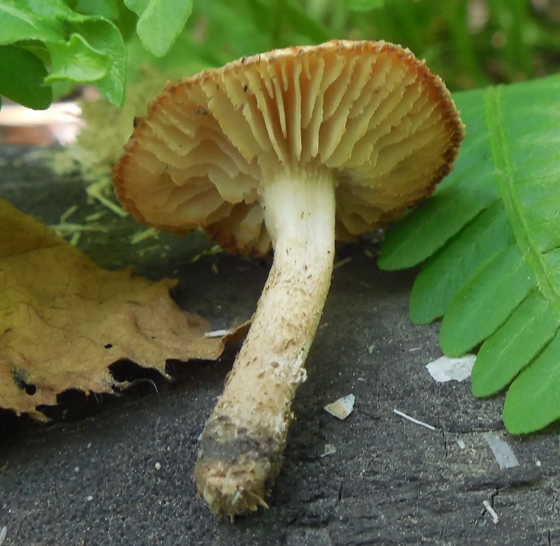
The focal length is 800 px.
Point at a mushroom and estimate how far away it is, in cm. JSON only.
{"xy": [291, 201], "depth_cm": 13.1}
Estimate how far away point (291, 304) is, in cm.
12.3
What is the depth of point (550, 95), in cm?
14.3
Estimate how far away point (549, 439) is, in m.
0.113
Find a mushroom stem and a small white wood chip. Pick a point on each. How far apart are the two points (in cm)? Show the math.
Mushroom stem: at (270, 348), depth ≈ 11.8 cm
Small white wood chip: at (451, 368), depth ≈ 12.5 cm
Offset across the image ≈ 2.8 cm
Depth offset = 12.5 − 11.8 = 0.7 cm
Total distance = √(offset across the image² + depth offset²) = √(2.8² + 0.7²) = 2.9 cm
